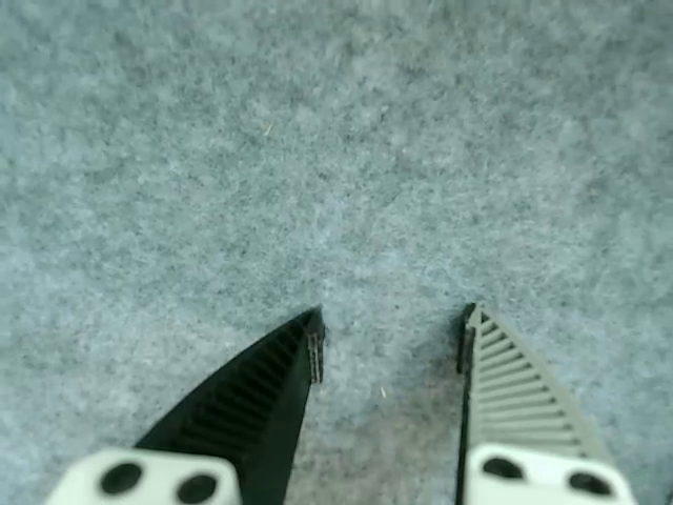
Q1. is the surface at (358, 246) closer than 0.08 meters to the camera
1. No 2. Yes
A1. 1

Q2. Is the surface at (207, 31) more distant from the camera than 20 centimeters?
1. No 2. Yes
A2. 1

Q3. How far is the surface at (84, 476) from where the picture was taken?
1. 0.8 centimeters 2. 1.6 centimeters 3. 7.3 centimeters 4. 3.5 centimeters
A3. 3

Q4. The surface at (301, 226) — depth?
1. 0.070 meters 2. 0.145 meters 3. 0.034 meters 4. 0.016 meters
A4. 2

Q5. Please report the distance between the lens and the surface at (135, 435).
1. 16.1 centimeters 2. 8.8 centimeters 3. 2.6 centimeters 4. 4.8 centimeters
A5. 1

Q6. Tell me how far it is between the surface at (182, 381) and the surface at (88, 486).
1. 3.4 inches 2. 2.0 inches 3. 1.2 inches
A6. 1

